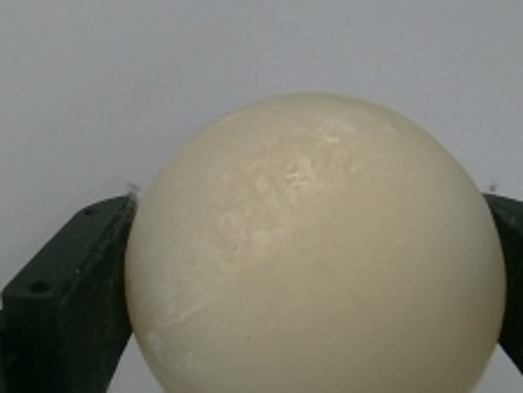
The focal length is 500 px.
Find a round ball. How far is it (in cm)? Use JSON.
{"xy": [313, 262], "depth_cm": 7.2}
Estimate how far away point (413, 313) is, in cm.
7.2
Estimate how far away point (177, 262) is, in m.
0.077
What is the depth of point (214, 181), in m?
0.080
